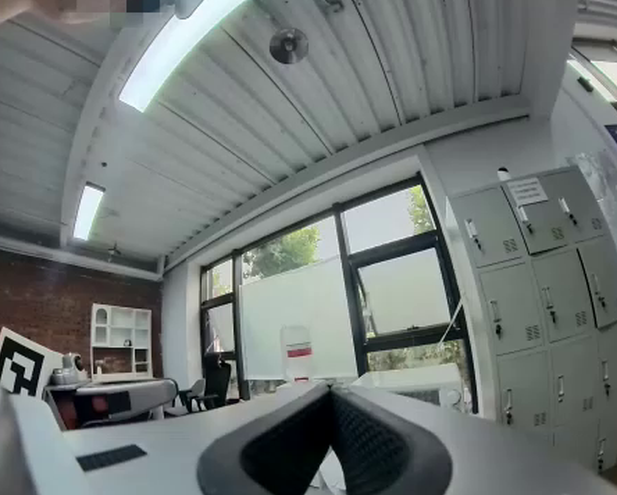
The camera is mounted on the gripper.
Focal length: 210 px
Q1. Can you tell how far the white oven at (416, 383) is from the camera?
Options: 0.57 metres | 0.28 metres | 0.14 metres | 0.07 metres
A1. 0.57 metres

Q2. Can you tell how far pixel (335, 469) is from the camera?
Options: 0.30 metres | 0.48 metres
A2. 0.48 metres

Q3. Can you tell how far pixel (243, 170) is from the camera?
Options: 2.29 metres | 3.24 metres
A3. 2.29 metres

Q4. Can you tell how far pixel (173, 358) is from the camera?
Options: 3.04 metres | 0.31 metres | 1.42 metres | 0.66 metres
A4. 3.04 metres

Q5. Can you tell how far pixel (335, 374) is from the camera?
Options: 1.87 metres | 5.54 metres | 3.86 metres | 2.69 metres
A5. 1.87 metres

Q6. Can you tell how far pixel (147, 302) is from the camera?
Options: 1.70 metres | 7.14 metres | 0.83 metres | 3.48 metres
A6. 3.48 metres

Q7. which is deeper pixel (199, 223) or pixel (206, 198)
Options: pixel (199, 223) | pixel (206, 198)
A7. pixel (199, 223)

